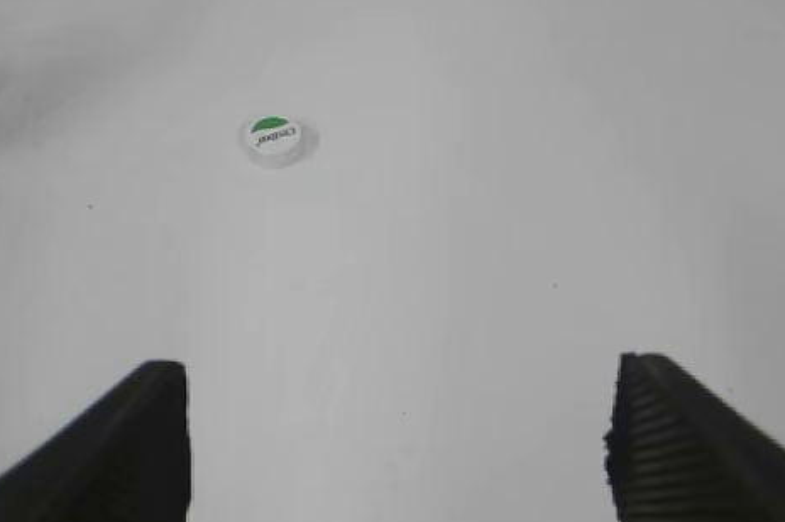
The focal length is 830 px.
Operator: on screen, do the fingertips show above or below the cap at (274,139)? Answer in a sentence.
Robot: In the photo, the fingertips are below the cap at (274,139).
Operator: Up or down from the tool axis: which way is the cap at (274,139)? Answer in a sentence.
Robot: In the gripper frame, pointing straight at the cap at (274,139) requires the gripper to move down.
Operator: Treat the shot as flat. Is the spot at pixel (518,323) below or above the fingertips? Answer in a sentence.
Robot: In the shot, the spot at pixel (518,323) is above the fingertips.
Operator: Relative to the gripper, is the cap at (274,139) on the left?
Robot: yes
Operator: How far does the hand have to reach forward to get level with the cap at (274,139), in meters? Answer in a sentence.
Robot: Along the gripper's pointing direction, the cap at (274,139) lies ahead of the fingertips by 0.337 m.
